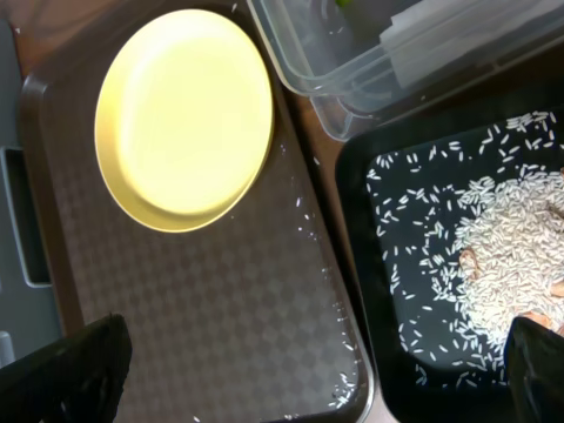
Tell which is farther away: pixel column 428, row 234 or pixel column 129, row 185.
1) pixel column 129, row 185
2) pixel column 428, row 234
1
Tell which is farther away: pixel column 364, row 346 or pixel column 159, row 233.
1) pixel column 364, row 346
2) pixel column 159, row 233
2
Tell which is farther away: pixel column 363, row 95 or pixel column 76, row 49.
1) pixel column 76, row 49
2) pixel column 363, row 95
1
